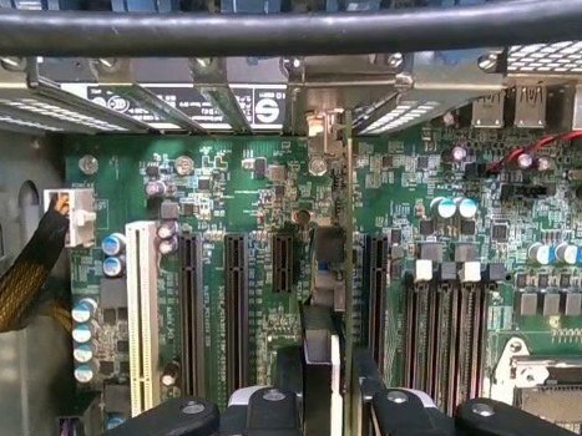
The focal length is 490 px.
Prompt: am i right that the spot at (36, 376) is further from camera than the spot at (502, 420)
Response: yes

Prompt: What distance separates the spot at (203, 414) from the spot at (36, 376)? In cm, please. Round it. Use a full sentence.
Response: The Euclidean distance from the spot at (203, 414) to the spot at (36, 376) measures 14 cm.

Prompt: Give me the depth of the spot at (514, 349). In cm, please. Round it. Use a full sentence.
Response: The range from the camera to the spot at (514, 349) is 23 cm.

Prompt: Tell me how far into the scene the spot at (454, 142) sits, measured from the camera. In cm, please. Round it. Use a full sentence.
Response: The z-distance from the camera to the spot at (454, 142) is 22 cm.

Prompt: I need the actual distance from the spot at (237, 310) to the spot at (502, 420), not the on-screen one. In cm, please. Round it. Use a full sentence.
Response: Taking depth into account, the spot at (237, 310) and the spot at (502, 420) are 14 cm apart.

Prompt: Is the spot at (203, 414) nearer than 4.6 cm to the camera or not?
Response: no

